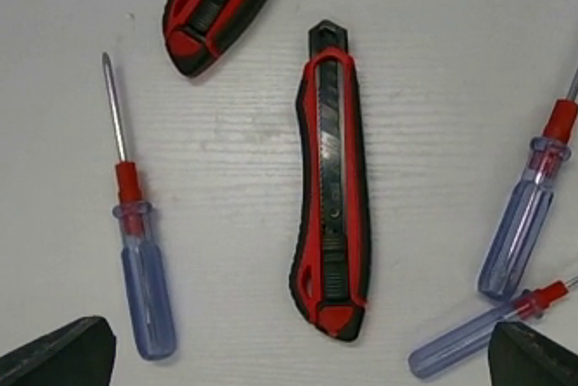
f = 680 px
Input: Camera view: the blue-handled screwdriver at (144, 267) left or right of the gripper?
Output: left
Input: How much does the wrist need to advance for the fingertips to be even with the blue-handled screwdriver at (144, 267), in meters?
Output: 0.132
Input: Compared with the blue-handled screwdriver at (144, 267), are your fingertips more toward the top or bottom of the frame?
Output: bottom
